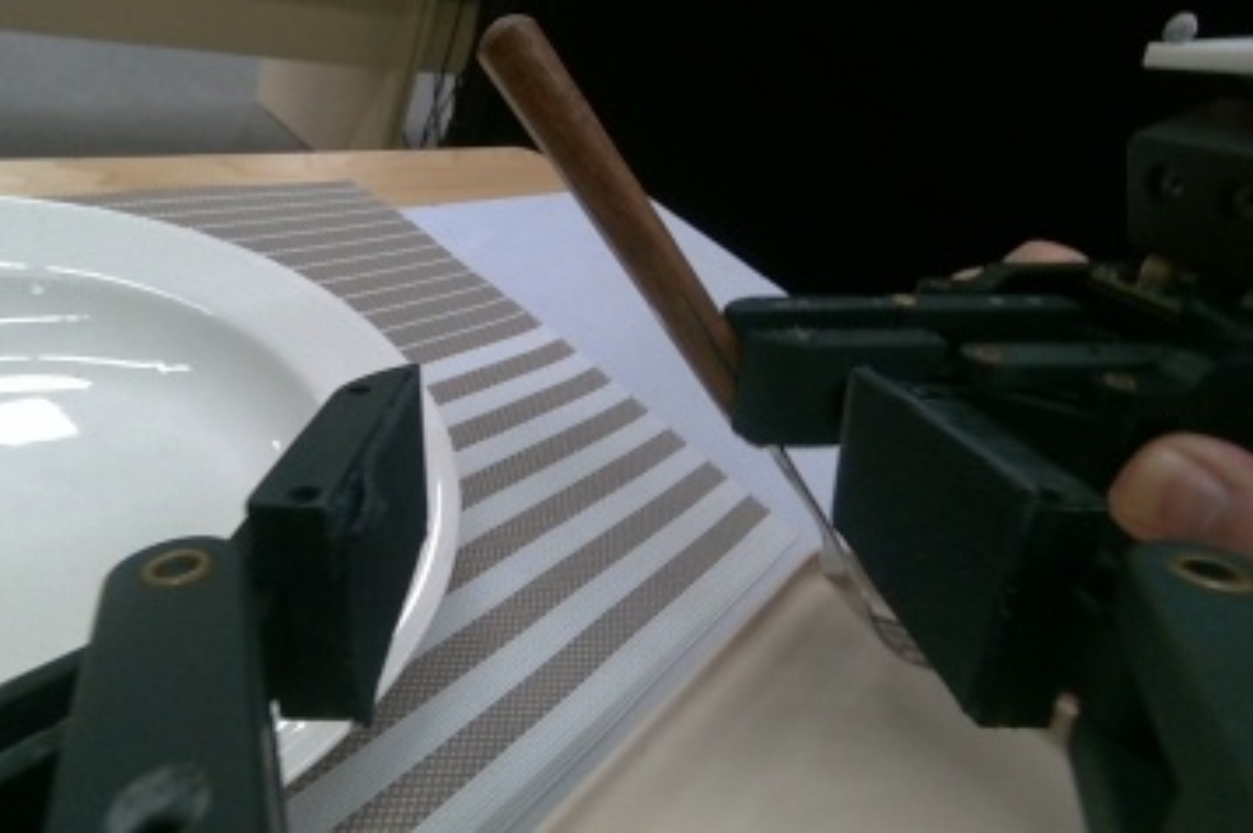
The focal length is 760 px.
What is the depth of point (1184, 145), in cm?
16.2
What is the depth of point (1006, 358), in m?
0.146
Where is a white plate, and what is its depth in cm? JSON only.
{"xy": [78, 365], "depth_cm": 23.0}
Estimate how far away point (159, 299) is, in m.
0.243
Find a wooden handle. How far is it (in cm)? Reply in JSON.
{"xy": [516, 57], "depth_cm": 12.3}
